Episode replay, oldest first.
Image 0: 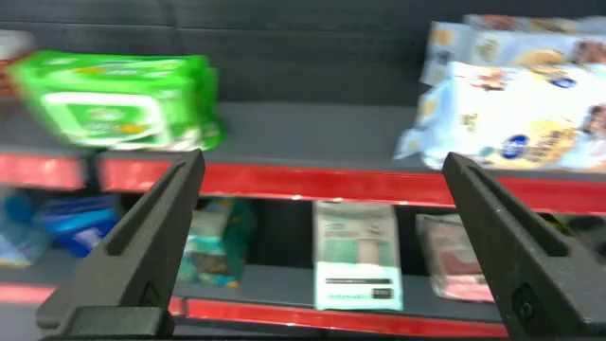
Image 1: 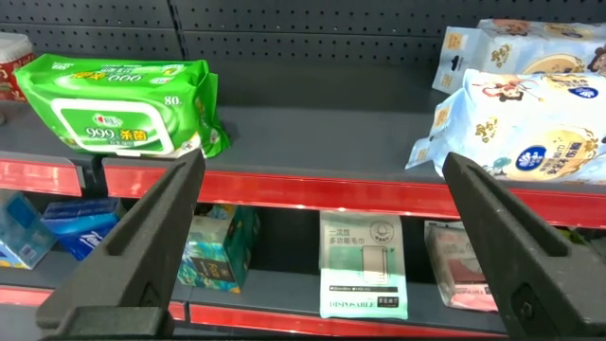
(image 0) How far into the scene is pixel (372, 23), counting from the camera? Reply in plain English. The estimated depth of pixel (372, 23) from the camera is 53.6 cm.
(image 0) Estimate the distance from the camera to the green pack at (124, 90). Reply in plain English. The green pack at (124, 90) sits 32.5 cm from the camera.
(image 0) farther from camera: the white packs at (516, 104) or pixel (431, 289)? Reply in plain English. Of the white packs at (516, 104) and pixel (431, 289), the more distant from the viewpoint is pixel (431, 289).
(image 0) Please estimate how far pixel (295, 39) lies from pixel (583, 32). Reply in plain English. In the real scene, pixel (295, 39) and pixel (583, 32) are separated by 40.8 cm, point to point.
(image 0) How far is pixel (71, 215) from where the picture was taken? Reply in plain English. The camera sees pixel (71, 215) at a depth of 63.8 cm.
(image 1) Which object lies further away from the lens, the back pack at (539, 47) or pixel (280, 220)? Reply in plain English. Comparing how far the back pack at (539, 47) and pixel (280, 220) are from the camera, the farther is pixel (280, 220).
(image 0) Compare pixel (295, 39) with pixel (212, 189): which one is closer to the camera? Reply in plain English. Between pixel (295, 39) and pixel (212, 189), the one closer to the camera is pixel (212, 189).
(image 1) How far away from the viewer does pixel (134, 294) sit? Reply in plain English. Relative to the camera, pixel (134, 294) sits at a depth of 7.9 cm.
